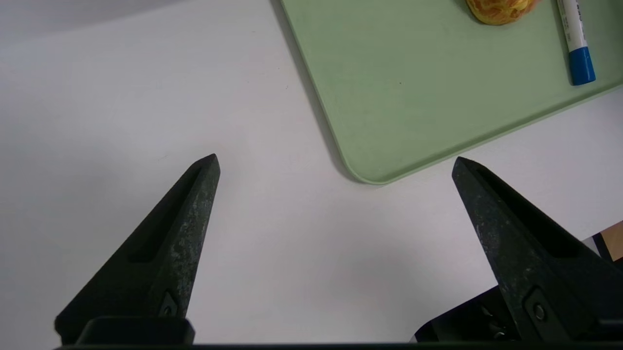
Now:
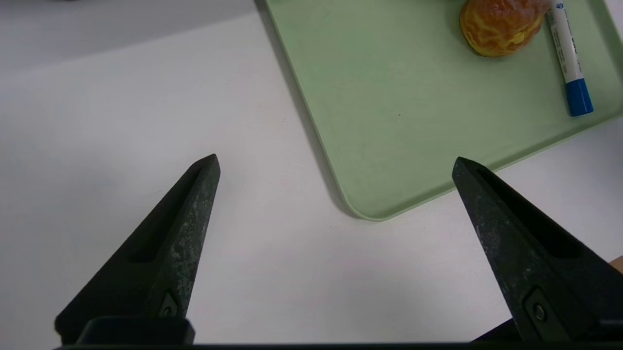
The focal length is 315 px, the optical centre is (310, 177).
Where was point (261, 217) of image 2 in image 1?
[268, 181]
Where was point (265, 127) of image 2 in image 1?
[270, 95]
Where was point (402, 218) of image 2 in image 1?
[404, 184]
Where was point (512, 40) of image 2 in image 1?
[515, 6]
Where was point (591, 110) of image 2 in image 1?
[593, 78]
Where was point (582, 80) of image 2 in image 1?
[586, 49]
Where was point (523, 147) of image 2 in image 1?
[525, 114]
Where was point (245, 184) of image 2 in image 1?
[252, 150]
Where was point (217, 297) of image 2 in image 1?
[227, 257]
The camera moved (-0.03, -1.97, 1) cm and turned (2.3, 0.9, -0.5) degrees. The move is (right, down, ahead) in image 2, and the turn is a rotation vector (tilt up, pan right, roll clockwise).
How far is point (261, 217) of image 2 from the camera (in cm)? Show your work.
Match in image 1: (268, 181)
Lens distortion: small
Corrected for the turn = (268, 181) rotated by (-2.3, -0.9, 0.5) degrees = (263, 193)
Parallax in y = 193 - 217 = -24 px
Pixels from centre = 193 - 177 = 16 px
Depth = (focal length · move down - pixels from centre · move ahead) / parallax = (315 · (-1.97) - 16 · 1) / (-24) = (-620.55 - 16) / (-24) = -636.55 / (-24) = 26.5 cm
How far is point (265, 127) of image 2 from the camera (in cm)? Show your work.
Match in image 1: (270, 95)
Lens distortion: small
Corrected for the turn = (270, 95) rotated by (-2.3, -0.9, 0.5) degrees = (266, 108)
Parallax in y = 108 - 127 = -19 px
Pixels from centre = 108 - 177 = -69 px
Depth = (focal length · move down - pixels from centre · move ahead) / parallax = (315 · (-1.97) - (-69) · 1) / (-19) = (-620.55 - (-69)) / (-19) = -551.55 / (-19) = 29.0 cm
